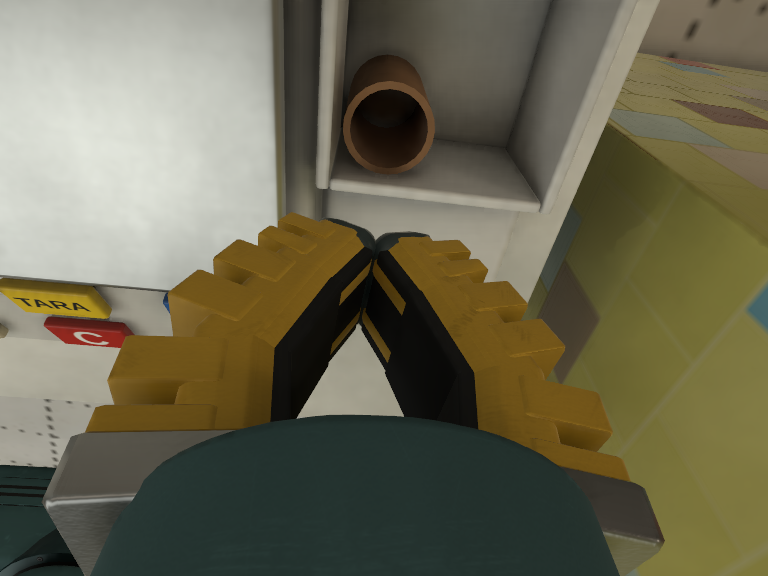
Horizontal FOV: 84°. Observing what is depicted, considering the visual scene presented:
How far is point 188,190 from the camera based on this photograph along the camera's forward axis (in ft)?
0.59

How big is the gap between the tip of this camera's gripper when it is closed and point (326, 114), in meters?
0.09

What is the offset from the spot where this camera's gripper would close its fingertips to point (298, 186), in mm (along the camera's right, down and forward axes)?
(-37, -51, 90)

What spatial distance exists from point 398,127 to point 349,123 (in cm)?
6.2

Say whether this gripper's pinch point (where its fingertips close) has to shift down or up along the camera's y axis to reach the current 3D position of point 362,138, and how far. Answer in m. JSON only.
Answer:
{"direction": "up", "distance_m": 0.075}

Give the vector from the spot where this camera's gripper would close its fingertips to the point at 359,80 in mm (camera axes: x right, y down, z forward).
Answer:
(-6, -96, 78)

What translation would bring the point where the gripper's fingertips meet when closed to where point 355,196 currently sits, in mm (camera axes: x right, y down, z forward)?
(-10, -50, 108)

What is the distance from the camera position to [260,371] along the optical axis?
0.230ft

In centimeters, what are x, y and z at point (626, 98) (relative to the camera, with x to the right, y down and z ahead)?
(31.5, -24.6, 55.7)

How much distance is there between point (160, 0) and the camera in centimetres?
13.8

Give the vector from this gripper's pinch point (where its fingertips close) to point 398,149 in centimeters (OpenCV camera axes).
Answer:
(1.2, -7.0, 9.5)

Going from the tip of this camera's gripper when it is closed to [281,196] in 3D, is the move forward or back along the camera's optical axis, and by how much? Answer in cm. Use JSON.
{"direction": "forward", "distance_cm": 6.4}

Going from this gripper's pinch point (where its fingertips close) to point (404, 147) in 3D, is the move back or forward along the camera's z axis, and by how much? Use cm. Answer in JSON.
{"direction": "forward", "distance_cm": 9.4}

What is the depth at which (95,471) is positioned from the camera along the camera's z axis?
5.0 centimetres

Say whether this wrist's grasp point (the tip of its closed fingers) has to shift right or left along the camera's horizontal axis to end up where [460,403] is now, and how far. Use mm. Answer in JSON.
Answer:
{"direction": "right", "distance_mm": 18}

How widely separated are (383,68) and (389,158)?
0.129ft

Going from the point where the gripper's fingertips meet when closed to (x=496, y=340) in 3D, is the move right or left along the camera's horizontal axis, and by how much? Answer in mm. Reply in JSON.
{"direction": "right", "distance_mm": 28}

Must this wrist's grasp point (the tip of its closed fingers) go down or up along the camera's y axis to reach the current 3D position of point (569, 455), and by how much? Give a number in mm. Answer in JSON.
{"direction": "down", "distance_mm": 25}

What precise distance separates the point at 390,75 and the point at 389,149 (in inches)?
1.54

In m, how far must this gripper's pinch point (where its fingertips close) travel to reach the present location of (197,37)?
0.11
